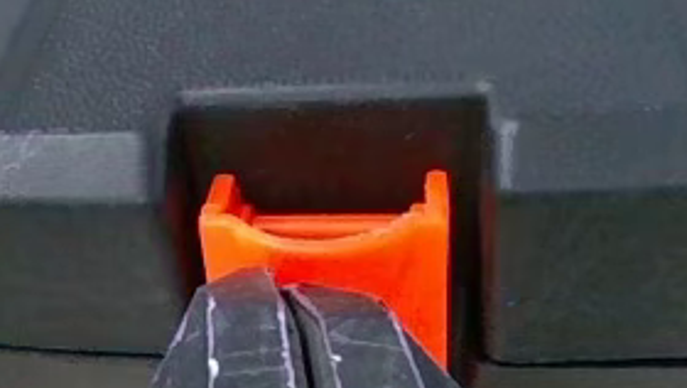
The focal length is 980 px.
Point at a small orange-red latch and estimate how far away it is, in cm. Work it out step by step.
Pixel: (317, 239)
Endpoints: (204, 267), (450, 267)
Size in pixels = 450 − 204 = 246 px
Actual size ≈ 2.7 cm
Distance from the camera = focal length × actual size / size in pixels = 980 × 2.7 / 246 = 10.8 cm
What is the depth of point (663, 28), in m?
0.105
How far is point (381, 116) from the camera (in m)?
0.106
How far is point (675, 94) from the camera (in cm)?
9.9
